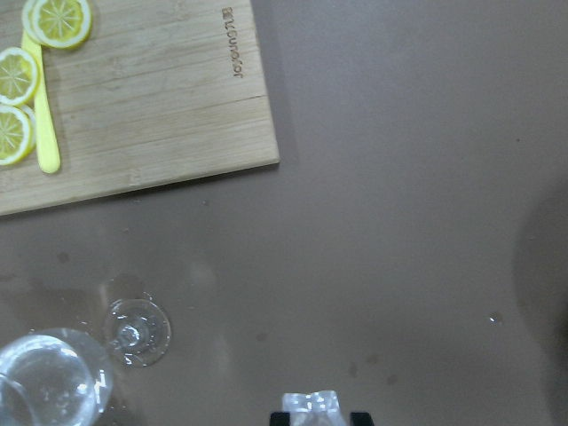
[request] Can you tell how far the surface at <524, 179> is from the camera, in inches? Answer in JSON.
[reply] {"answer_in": 15.4}
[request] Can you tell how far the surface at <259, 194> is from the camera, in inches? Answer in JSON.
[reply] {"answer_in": 16.2}
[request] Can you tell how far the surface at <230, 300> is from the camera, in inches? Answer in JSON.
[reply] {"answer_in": 16.2}
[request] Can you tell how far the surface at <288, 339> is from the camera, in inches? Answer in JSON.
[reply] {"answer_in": 15.9}
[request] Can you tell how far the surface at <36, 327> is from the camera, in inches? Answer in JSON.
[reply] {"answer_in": 16.7}
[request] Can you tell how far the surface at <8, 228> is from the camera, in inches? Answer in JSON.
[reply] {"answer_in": 16.9}
